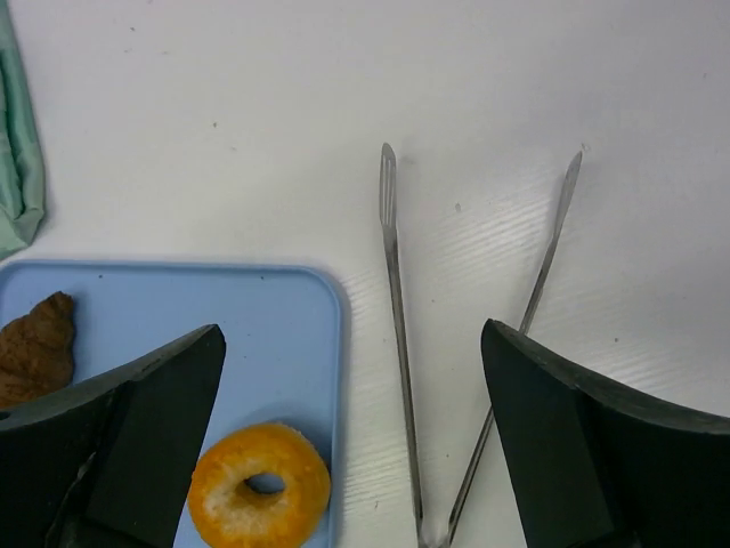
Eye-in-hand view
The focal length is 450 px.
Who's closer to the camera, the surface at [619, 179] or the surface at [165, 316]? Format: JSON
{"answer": "surface at [619, 179]"}
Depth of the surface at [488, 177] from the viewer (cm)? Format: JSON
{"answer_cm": 30.6}
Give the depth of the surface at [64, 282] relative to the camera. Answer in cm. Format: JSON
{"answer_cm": 36.4}
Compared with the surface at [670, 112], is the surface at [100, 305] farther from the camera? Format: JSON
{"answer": true}
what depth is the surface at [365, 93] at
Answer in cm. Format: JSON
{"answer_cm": 32.8}
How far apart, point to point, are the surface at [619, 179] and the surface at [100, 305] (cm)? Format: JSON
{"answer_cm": 39.1}
